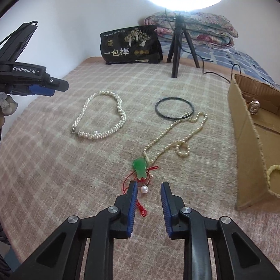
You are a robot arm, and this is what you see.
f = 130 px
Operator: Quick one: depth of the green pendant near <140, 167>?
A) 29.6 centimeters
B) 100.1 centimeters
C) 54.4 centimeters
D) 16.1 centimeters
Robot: D
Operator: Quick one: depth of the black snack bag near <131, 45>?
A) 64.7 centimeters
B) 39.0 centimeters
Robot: B
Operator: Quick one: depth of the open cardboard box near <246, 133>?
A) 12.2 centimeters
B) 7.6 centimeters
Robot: A
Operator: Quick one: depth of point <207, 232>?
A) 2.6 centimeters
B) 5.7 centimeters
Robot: B
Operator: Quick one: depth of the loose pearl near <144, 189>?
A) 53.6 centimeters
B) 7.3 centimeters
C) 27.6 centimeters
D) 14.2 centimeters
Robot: D
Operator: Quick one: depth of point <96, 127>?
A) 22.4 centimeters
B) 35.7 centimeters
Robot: A
